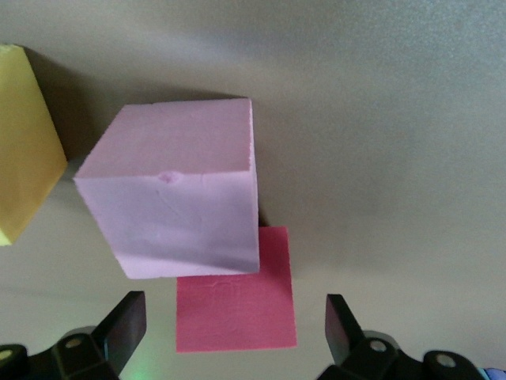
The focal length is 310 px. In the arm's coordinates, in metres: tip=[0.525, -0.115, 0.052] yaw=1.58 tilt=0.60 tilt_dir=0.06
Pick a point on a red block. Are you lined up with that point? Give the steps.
Red block: at (236, 288)
Spot straight below the gripper: (236, 309)
Gap right in the picture ≈ 0.001 m
Gap up in the picture ≈ 0.014 m
Picture right, in the arm's axes = (cos(yaw), sin(yaw)) = (cos(1.58), sin(1.58)) = (-0.009, 1.000)
Picture up, in the arm's axes = (-sin(yaw), cos(yaw)) = (-1.000, -0.009)
Move = gap right × picture right + gap up × picture up = 0.001 × (-0.009, 1.000) + 0.014 × (-1.000, -0.009) = (-0.014, 0.001) m
Target = tip + move = (0.525, -0.115) + (-0.014, 0.001) = (0.511, -0.114) m
Length of the move = √((-0.014)² + 0.001²) = 0.014 m
Lined up (within 0.02 m)? 0.014 < 0.02, so yes
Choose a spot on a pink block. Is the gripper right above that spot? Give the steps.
Pink block: at (174, 198)
Spot straight below the gripper: (236, 309)
Gap right in the picture ≈ -0.017 m
Gap up in the picture ≈ 0.081 m
Picture right, in the arm's axes = (cos(yaw), sin(yaw)) = (cos(1.58), sin(1.58)) = (-0.009, 1.000)
Picture up, in the arm's axes = (-sin(yaw), cos(yaw)) = (-1.000, -0.009)
Move = gap right × picture right + gap up × picture up = -0.017 × (-0.009, 1.000) + 0.081 × (-1.000, -0.009) = (-0.081, -0.018) m
Target = tip + move = (0.525, -0.115) + (-0.081, -0.018) = (0.444, -0.133) m
Length of the move = √((-0.081)² + (-0.018)²) = 0.083 m
Lined up (within 0.02 m)? 0.083 ≥ 0.02, so no
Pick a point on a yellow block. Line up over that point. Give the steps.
Yellow block: at (24, 173)
Spot straight below the gripper: (236, 309)
Gap right in the picture ≈ -0.089 m
Gap up in the picture ≈ 0.075 m
Picture right, in the arm's axes = (cos(yaw), sin(yaw)) = (cos(1.58), sin(1.58)) = (-0.009, 1.000)
Picture up, in the arm's axes = (-sin(yaw), cos(yaw)) = (-1.000, -0.009)
Move = gap right × picture right + gap up × picture up = -0.089 × (-0.009, 1.000) + 0.075 × (-1.000, -0.009) = (-0.074, -0.090) m
Target = tip + move = (0.525, -0.115) + (-0.074, -0.090) = (0.451, -0.205) m
Length of the move = √((-0.074)² + (-0.090)²) = 0.117 m
Lined up before the move (within 0.02 m)? 0.117 ≥ 0.02, so no
